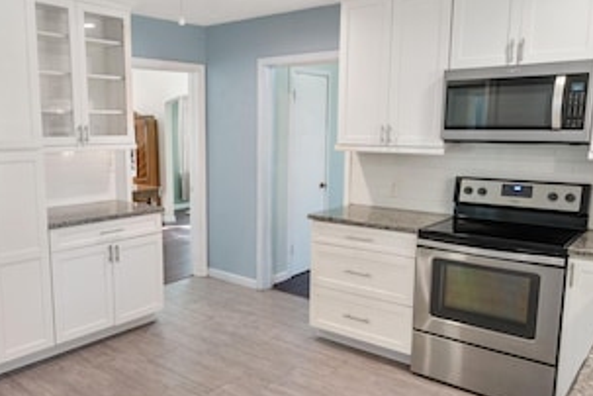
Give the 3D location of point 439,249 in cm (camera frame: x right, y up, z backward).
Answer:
(82, -31, -312)

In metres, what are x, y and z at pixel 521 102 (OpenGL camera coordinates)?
(1.25, 0.53, -3.07)

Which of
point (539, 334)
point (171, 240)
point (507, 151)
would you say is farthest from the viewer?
point (171, 240)

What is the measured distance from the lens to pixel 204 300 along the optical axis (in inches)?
180

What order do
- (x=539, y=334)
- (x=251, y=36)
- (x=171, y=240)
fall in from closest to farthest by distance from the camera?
(x=539, y=334) < (x=251, y=36) < (x=171, y=240)

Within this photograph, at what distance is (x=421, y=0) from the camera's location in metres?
3.39

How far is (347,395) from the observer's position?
3031 millimetres

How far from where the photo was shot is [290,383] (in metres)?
3.14

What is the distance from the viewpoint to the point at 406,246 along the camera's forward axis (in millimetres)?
3288

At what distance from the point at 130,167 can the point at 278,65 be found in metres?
1.63

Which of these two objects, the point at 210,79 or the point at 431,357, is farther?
the point at 210,79

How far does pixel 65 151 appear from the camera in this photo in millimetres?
3586

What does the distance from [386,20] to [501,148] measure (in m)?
1.13

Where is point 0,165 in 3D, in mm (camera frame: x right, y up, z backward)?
(-1778, 192, -2864)

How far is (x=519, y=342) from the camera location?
293 cm

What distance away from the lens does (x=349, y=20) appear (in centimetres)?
371

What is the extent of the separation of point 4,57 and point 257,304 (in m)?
2.79

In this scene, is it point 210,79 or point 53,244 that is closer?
point 53,244

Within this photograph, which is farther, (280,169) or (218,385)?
(280,169)

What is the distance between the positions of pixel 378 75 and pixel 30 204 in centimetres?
246

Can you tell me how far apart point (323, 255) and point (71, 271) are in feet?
5.73

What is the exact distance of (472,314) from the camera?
3068mm

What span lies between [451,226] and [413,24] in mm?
1324
